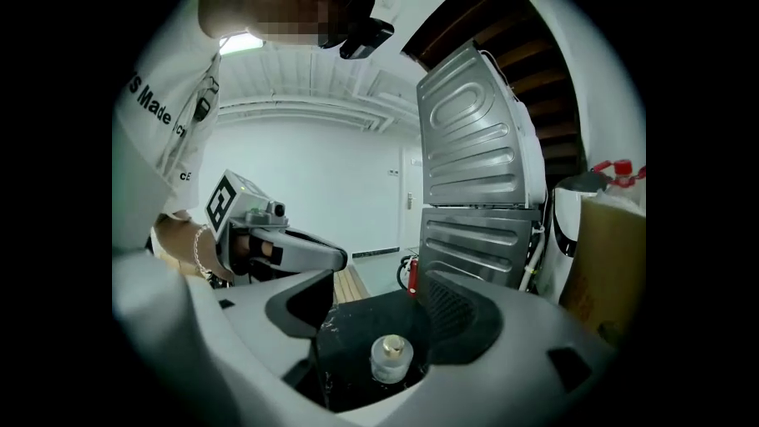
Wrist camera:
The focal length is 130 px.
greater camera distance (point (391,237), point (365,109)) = Point (391,237).
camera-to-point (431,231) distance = 2.0 ft.
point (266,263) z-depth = 0.3 ft.
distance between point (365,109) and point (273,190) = 5.9 ft.
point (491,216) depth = 1.2 ft.
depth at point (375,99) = 4.6 ft.
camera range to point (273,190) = 5.0 ft.
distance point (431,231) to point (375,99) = 6.0 ft.
